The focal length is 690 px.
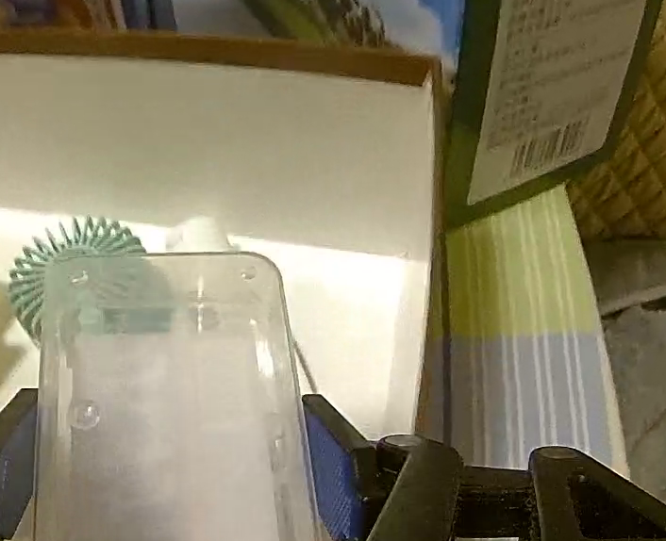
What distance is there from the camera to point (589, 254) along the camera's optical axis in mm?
565

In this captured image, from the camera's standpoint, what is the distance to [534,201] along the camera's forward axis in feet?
1.166

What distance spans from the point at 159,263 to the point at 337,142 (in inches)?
5.68

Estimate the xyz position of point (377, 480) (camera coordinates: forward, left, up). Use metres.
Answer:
(0.102, -0.008, -0.031)

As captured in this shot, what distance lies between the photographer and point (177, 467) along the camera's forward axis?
0.122m

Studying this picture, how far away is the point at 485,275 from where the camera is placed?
0.329 m

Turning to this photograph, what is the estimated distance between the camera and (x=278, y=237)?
1.078 ft

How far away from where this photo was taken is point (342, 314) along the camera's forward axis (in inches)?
12.37

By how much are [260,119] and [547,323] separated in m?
0.158

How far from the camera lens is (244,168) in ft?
0.962

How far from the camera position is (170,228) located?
0.334 metres

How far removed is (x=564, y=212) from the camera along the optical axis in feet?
1.156

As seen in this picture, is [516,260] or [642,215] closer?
[516,260]

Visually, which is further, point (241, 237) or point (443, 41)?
point (241, 237)

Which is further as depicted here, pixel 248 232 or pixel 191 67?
pixel 248 232

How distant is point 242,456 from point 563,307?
0.762 ft

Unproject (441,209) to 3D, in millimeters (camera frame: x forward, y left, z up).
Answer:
(210, -33, 18)

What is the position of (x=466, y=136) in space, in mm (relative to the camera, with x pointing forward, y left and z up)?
(291, -58, 55)

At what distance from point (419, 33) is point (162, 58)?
0.100 metres

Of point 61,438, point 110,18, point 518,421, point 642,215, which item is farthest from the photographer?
point 642,215

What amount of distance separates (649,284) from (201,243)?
397mm

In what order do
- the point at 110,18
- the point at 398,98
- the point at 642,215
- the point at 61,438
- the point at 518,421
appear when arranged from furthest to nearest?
the point at 642,215 → the point at 110,18 → the point at 518,421 → the point at 398,98 → the point at 61,438

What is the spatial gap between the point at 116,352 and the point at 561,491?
0.087 metres
